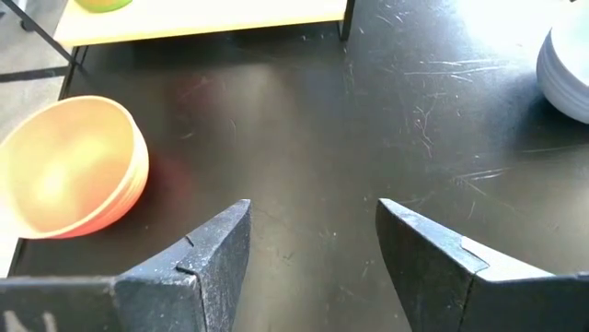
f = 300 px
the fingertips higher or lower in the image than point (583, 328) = Higher.
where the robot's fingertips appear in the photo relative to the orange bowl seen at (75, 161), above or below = Below.
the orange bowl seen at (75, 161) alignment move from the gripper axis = 26 centimeters to the left and 6 centimeters down.
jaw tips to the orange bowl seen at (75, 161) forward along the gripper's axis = 23 centimeters.
